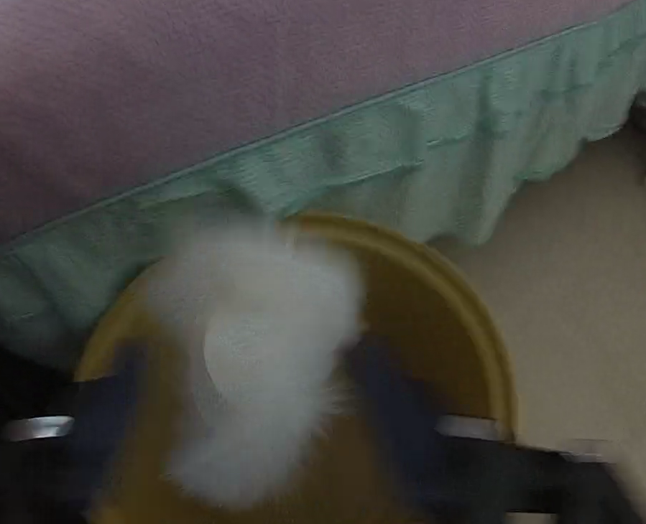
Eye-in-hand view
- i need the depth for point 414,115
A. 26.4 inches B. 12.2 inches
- B. 12.2 inches
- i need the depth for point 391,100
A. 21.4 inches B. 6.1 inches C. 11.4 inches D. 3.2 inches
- C. 11.4 inches
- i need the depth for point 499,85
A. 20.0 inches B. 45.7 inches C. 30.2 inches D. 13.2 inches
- D. 13.2 inches
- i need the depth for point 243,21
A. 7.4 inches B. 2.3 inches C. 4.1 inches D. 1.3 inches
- A. 7.4 inches
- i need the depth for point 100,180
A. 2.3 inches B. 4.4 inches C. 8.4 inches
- C. 8.4 inches
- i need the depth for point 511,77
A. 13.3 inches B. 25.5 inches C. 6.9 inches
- A. 13.3 inches
